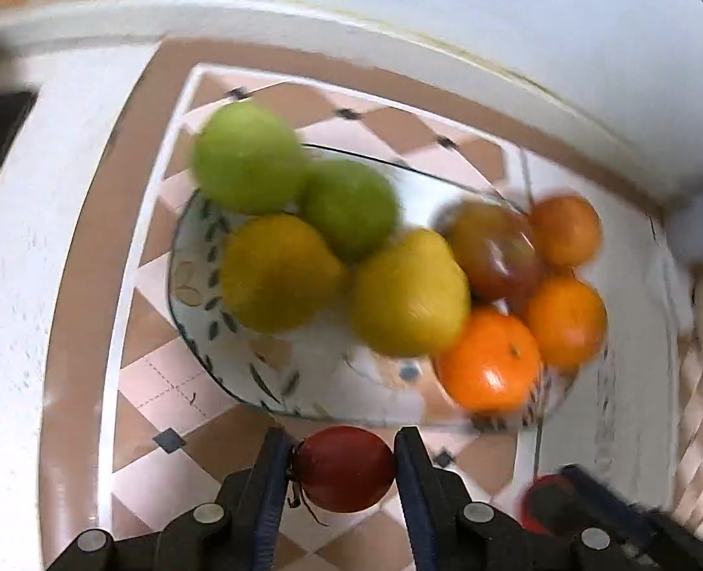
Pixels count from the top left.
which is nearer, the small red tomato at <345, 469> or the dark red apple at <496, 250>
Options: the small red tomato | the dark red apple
the small red tomato
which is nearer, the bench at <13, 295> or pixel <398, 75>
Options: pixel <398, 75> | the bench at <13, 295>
the bench at <13, 295>
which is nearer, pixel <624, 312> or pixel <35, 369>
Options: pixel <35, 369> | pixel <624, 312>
pixel <35, 369>
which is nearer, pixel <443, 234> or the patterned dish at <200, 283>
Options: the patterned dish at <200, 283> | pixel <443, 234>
the patterned dish at <200, 283>
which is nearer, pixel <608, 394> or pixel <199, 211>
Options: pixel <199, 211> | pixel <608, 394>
pixel <199, 211>
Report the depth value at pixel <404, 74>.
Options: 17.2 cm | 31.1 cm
31.1 cm
